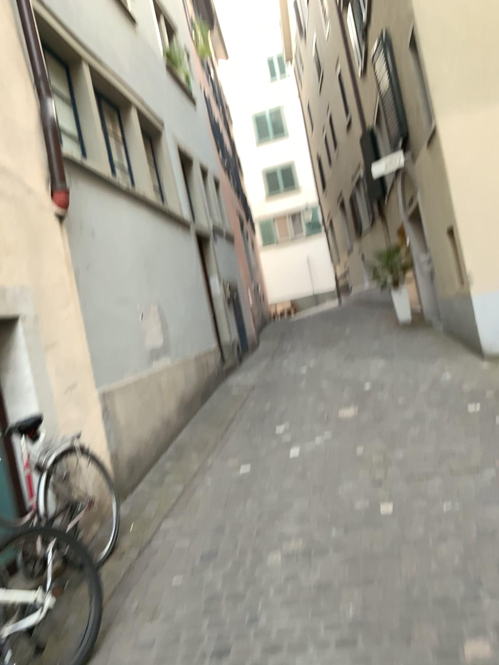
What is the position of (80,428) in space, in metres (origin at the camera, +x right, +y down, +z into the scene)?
(-1.11, 0.64, 3.64)

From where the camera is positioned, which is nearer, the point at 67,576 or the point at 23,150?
the point at 67,576

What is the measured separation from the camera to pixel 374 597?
240 cm

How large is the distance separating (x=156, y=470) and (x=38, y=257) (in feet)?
6.86

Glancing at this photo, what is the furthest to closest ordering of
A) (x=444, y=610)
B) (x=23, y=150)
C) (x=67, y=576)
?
(x=23, y=150), (x=67, y=576), (x=444, y=610)

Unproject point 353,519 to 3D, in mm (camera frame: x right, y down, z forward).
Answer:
(582, 1068, 3158)

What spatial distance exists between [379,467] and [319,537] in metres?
0.98

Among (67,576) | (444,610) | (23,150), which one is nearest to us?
(444,610)

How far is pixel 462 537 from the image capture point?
108 inches

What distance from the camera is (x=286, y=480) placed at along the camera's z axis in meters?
3.95

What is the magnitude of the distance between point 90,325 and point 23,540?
7.04 feet

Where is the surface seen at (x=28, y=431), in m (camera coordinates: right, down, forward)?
(-1.19, 0.54, 3.00)

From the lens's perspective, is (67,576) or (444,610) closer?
(444,610)

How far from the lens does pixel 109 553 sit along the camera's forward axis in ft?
10.5

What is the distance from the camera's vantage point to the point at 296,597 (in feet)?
8.23

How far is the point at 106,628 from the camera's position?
256 cm

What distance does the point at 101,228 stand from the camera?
15.5 feet

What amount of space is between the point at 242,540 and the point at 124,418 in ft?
5.66

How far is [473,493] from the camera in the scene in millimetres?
3188

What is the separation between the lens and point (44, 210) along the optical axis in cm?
364

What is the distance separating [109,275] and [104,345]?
0.69 meters

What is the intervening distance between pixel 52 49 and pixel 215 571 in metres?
4.02
